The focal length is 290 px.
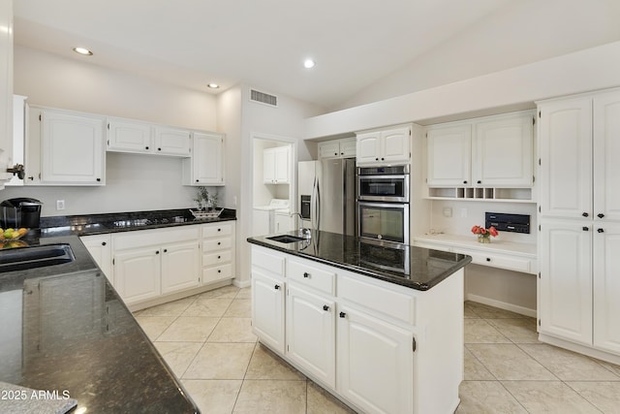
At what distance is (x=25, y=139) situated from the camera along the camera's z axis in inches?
107

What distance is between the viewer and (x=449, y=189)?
3672 mm

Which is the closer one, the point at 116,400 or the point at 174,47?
the point at 116,400

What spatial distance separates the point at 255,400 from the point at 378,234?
8.07ft

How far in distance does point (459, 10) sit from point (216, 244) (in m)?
3.98

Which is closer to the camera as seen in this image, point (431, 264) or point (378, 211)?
point (431, 264)

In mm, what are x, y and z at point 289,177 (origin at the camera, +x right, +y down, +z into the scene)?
(-343, -479, 4746)

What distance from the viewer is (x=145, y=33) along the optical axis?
2879mm

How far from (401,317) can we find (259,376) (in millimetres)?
1314

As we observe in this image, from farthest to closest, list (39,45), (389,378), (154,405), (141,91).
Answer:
(141,91) > (39,45) > (389,378) > (154,405)

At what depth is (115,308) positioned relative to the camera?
100cm

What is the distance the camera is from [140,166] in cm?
382

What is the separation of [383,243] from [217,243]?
247 cm

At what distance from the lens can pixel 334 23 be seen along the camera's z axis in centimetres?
311

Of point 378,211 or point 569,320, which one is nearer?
point 569,320

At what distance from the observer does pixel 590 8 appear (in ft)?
8.83

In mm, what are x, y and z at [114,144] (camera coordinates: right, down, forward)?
(-2229, -708, 3291)

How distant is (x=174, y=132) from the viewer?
3.75 m

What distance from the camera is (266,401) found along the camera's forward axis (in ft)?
6.29

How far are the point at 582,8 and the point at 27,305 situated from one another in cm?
456

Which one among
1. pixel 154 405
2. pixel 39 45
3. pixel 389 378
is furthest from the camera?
pixel 39 45

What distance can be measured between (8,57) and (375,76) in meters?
4.00

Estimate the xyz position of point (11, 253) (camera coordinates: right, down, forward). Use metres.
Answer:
(-1.98, 0.31, 1.91)
